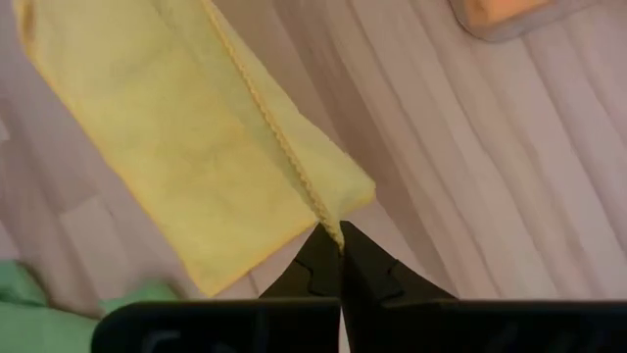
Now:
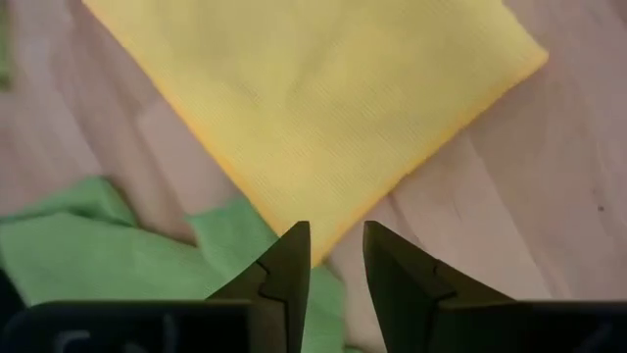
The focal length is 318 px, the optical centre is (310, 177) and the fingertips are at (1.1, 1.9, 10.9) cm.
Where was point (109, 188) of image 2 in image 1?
[24, 273]
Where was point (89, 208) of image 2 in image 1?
[0, 291]
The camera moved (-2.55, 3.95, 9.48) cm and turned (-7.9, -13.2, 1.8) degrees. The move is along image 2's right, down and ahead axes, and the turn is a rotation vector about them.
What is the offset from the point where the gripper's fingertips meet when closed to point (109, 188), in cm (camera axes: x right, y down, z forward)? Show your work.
In image 1: (24, 273)
Lens distortion: small
Without the rotation = (24, 273) rotated by (7.9, 13.2, -1.8) degrees = (143, 222)
Shift in x = 143 - 109 = 34 px
Pixels from centre = 143 - 310 = -167 px
Depth = (focal length × move right - pixels from centre × move ahead) / shift = (318 × (-2.55) - (-167) × 9.48) / 34 = (-810.9 - (-1583.16)) / 34 = 772.26 / 34 = 22.7 cm
Right of the camera = (x - centre x) × depth / focal length = (109 - 310) × 22.7 / 318 = -14.3 cm
Down from the camera = (y - centre y) × depth / focal length = (188 - 177) × 22.7 / 318 = 0.8 cm
Offset = (right, down, depth) - fingertips = (-14.3, 0.8, 22.7) - (1.1, 1.9, 10.9) = (-15.4, -1.1, 11.8) cm
Would closing now pinch that exact spot? no
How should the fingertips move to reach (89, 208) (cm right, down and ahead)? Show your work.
In image 1: (0, 291)
Lens distortion: small
Without the rotation = (0, 291) rotated by (7.9, 13.2, -1.8) degrees = (128, 236)
Shift in x = 128 - 89 = 39 px
Pixels from centre = 128 - 310 = -182 px
Depth = (focal length × move right - pixels from centre × move ahead) / shift = (318 × (-2.55) - (-182) × 9.48) / 39 = (-810.9 - (-1725.36)) / 39 = 914.46 / 39 = 23.4 cm
Right of the camera ≈ -16.5 cm
Down from the camera ≈ 2.3 cm
Offset = (right, down, depth) - fingertips = (-16.5, 2.3, 23.4) - (1.1, 1.9, 10.9) = (-17.6, 0.4, 12.5) cm
Would closing now pinch that exact spot? no
